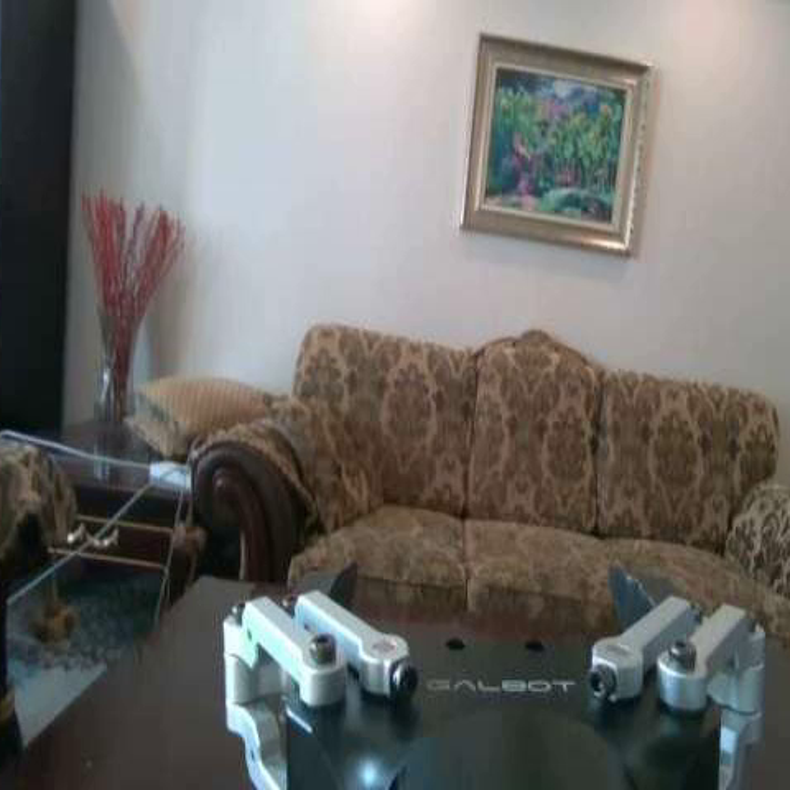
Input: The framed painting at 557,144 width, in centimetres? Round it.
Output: 77 centimetres
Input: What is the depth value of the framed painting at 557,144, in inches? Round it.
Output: 94 inches
